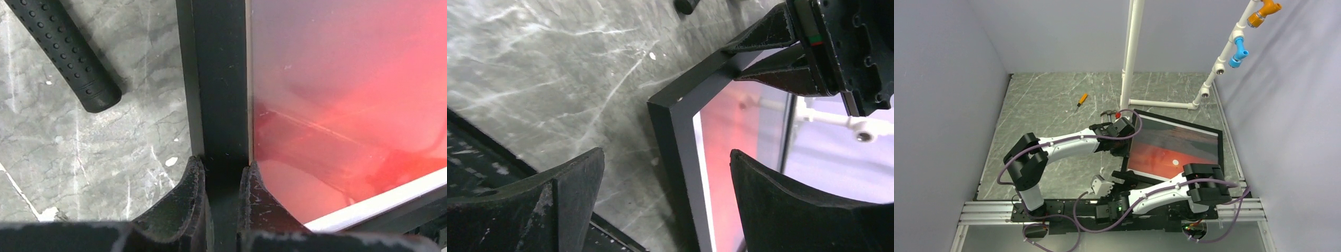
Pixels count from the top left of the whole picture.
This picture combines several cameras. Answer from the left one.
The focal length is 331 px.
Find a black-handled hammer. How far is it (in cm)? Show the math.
Pixel: (44, 25)
Edge pixels: (28, 30), (62, 6)
Apparent size = √((62 - 28)² + (30 - 6)²) = 42 px
Physical size ≈ 1.8 cm
Distance from the camera = focal length · physical size / apparent size = 331 · 1.8 / 42 = 14.2 cm
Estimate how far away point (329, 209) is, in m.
0.20
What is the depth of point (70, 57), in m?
0.15
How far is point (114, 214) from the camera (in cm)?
21.2
